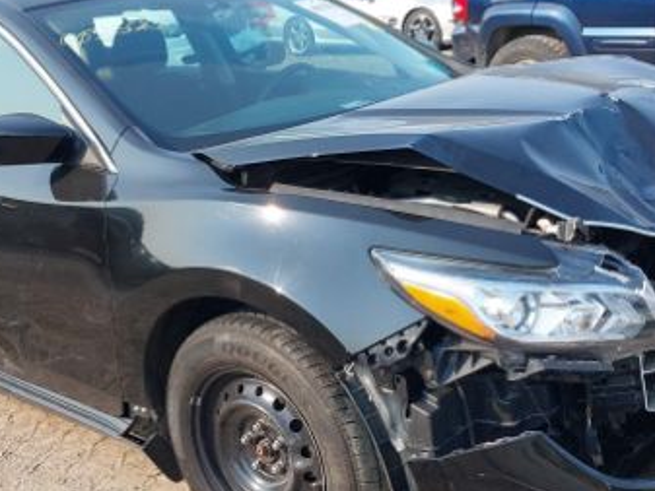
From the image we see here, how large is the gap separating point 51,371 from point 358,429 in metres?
1.37

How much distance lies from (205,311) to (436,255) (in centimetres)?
83

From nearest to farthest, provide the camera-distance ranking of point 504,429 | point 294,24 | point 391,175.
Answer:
point 504,429
point 391,175
point 294,24

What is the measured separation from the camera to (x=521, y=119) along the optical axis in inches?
126

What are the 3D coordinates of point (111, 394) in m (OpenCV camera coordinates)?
(-0.70, 0.48, 3.58)

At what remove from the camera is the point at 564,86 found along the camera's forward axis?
3.63m

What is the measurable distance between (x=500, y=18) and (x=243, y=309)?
22.0 feet

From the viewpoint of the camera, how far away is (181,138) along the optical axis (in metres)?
3.48

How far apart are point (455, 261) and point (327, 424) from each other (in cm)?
55

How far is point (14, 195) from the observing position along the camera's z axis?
367cm

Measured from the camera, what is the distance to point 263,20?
4275mm

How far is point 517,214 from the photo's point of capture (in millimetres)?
2986

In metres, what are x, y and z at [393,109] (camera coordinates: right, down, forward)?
(0.21, -0.43, 3.58)

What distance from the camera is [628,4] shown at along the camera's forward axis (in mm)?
8763

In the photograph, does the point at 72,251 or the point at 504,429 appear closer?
the point at 504,429

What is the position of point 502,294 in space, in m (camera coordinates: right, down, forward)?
(0.42, 0.12, 2.67)

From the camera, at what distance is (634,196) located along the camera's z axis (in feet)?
9.75

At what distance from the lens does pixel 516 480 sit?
2608 millimetres

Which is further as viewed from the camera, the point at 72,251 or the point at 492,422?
the point at 72,251

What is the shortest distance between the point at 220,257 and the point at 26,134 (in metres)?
0.75

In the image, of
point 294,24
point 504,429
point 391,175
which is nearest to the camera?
point 504,429

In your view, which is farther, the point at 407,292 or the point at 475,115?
the point at 475,115

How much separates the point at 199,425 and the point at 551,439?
1.16 m
